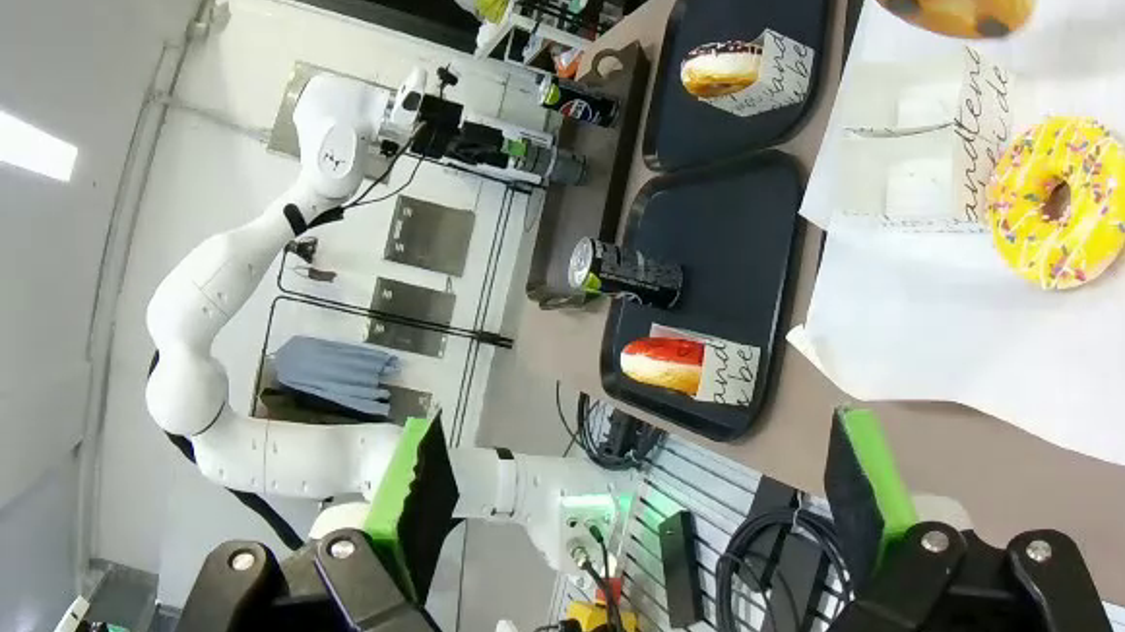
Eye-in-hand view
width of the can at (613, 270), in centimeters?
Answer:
approx. 4.9 centimeters
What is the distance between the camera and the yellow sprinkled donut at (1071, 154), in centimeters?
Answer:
approx. 31.2 centimeters
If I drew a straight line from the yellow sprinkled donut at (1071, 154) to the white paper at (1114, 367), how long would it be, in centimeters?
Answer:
approx. 11.2 centimeters
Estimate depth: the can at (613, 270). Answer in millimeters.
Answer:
approx. 691 millimeters
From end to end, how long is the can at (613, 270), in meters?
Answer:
approx. 0.119 meters
